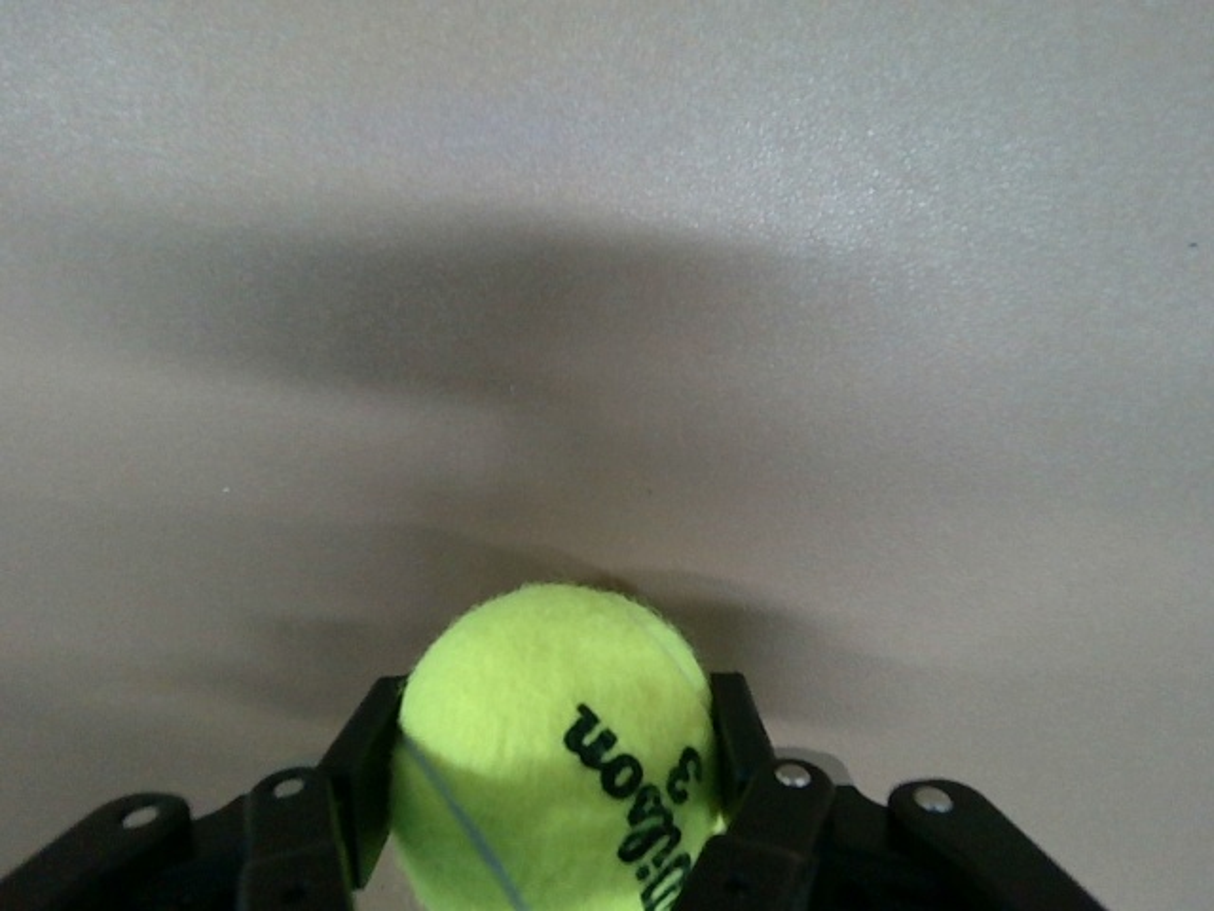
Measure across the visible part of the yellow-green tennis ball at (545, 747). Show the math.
Actual size ≈ 5.6 cm
Opposite edges: (399, 747), (714, 747)
Size in the image = 714 - 399 = 315 px
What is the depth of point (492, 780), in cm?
11.8
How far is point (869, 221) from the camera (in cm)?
14.1
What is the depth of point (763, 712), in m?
0.170
